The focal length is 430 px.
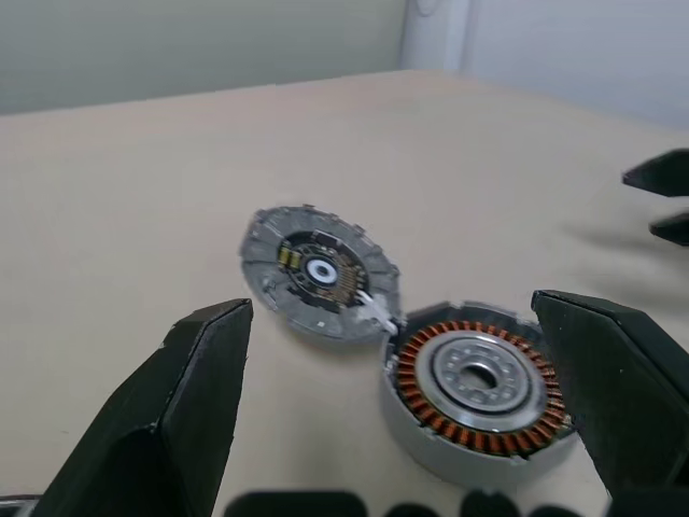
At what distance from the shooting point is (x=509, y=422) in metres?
0.169

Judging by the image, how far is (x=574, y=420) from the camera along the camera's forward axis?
84mm

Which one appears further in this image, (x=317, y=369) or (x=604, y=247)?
(x=604, y=247)

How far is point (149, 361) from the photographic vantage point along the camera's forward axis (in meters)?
0.070

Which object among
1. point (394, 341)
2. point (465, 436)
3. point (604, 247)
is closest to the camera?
point (465, 436)

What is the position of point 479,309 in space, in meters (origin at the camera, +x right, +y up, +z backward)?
(0.071, -0.024, -0.221)

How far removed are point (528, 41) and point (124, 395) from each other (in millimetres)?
1050

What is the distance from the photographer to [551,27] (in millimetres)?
844

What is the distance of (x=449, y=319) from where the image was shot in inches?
8.72

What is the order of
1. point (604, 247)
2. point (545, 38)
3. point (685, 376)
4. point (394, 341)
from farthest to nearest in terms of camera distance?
point (545, 38) > point (604, 247) > point (394, 341) > point (685, 376)

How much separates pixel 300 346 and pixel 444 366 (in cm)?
7.7

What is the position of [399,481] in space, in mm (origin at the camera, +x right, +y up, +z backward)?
(22, -88, -169)

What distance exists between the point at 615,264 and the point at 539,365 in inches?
6.24

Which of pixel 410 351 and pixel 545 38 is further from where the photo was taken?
pixel 545 38

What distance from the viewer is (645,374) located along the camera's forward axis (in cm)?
6.6

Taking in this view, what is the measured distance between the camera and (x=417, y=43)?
106.2 cm

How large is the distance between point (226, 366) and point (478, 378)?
13.9 centimetres

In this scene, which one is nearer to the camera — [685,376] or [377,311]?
[685,376]

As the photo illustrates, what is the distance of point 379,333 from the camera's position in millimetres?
198

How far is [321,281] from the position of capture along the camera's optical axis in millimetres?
210

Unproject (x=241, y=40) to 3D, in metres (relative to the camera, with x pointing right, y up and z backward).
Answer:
(-0.206, 0.451, -0.845)

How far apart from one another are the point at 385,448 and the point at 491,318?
87mm
